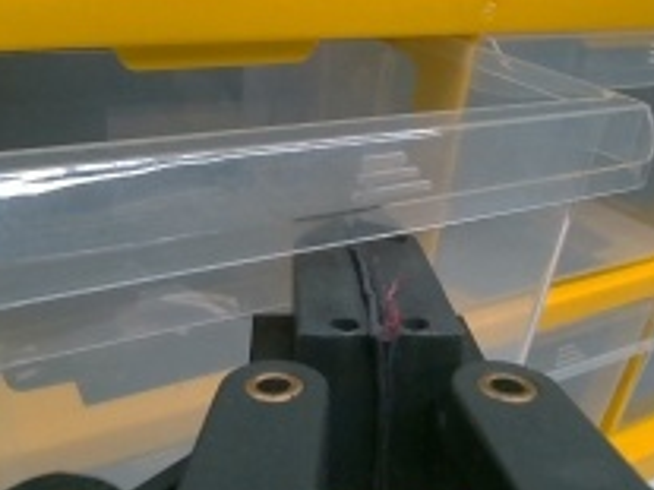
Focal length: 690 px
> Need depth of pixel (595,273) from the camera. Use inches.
9.3
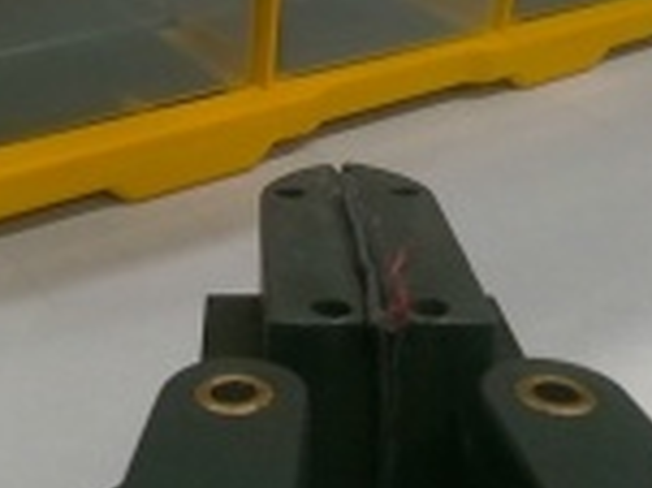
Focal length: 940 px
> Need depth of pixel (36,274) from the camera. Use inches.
10.6
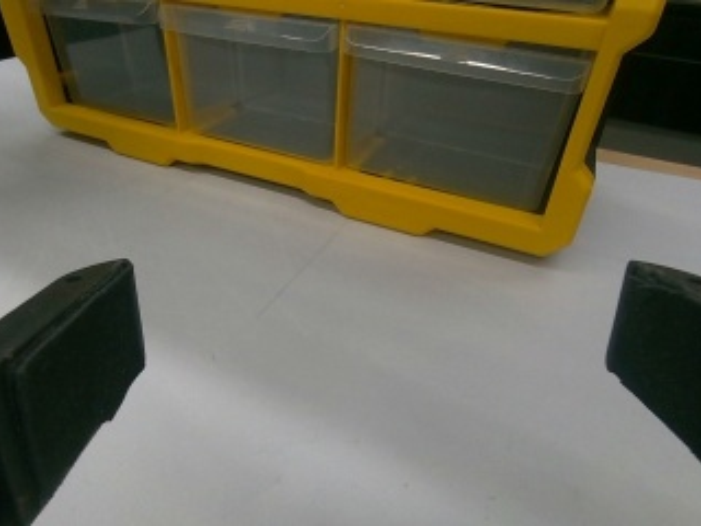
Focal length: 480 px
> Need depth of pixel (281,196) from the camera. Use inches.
12.1
